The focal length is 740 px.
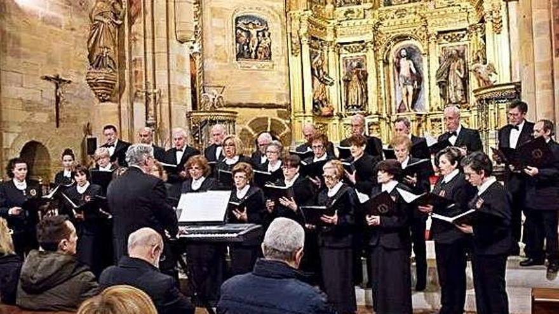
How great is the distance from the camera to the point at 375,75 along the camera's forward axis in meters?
18.5

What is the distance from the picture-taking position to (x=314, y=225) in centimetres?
643

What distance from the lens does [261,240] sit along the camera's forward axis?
6898 millimetres

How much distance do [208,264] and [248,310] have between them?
3.83m

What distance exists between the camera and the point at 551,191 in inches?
255

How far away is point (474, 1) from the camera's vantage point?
17234mm

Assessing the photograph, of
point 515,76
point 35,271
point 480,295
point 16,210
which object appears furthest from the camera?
point 515,76

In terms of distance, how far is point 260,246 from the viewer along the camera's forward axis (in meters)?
6.94

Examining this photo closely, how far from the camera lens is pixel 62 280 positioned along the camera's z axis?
439 cm

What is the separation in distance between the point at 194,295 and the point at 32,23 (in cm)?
696

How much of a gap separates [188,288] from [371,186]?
230 cm

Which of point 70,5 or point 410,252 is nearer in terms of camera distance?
point 410,252

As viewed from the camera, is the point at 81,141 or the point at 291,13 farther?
the point at 291,13

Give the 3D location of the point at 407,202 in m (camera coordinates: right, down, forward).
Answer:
(1.03, 0.37, 5.95)

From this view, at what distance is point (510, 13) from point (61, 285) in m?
13.2

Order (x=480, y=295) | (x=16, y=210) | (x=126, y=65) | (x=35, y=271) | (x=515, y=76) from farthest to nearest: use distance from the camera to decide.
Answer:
(x=515, y=76), (x=126, y=65), (x=16, y=210), (x=480, y=295), (x=35, y=271)

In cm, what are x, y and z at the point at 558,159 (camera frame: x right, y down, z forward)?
(240, 2, 638)

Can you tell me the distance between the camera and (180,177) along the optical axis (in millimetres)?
8016

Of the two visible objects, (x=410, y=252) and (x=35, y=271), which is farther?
(x=410, y=252)

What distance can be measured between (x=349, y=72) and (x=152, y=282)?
15313 millimetres

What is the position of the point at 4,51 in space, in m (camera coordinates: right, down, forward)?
(-4.35, -1.67, 11.73)

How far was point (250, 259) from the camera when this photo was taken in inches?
272

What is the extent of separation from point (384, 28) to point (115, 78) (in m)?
8.55
